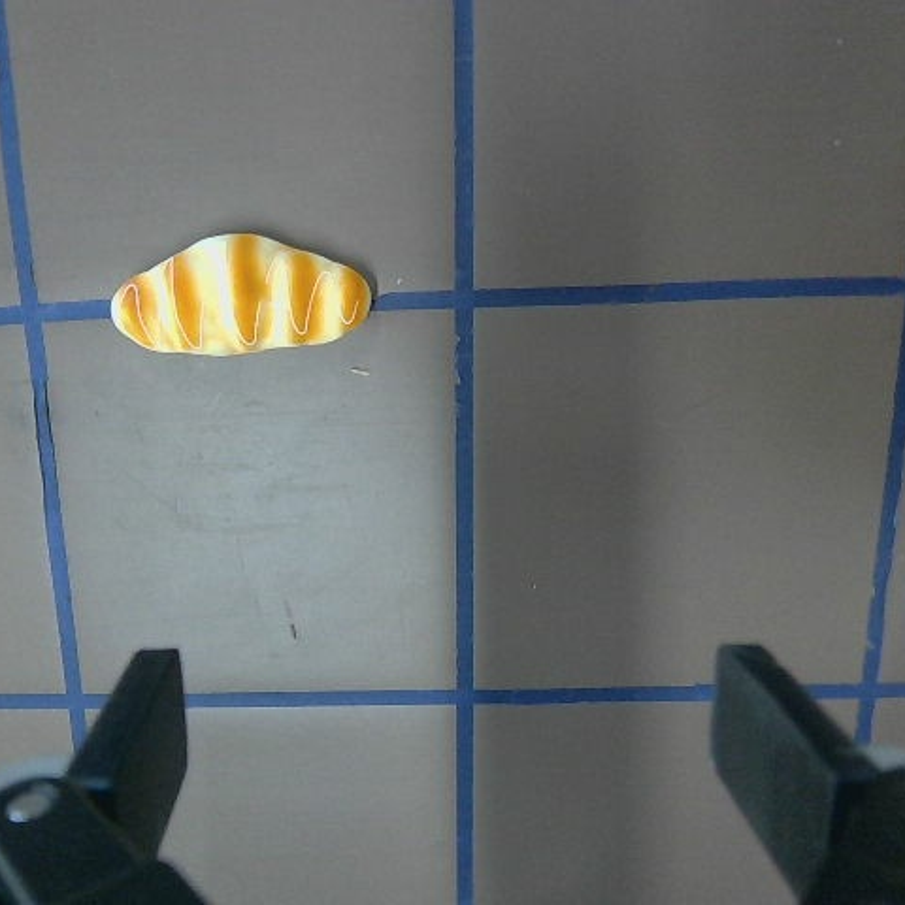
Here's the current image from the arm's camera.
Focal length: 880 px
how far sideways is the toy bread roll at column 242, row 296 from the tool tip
left: 9.1 centimetres
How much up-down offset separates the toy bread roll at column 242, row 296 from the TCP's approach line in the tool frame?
up: 5.5 centimetres
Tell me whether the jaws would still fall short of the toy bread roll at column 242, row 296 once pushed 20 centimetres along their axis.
yes
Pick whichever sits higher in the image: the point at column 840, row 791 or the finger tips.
the finger tips
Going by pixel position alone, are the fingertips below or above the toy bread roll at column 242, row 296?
below
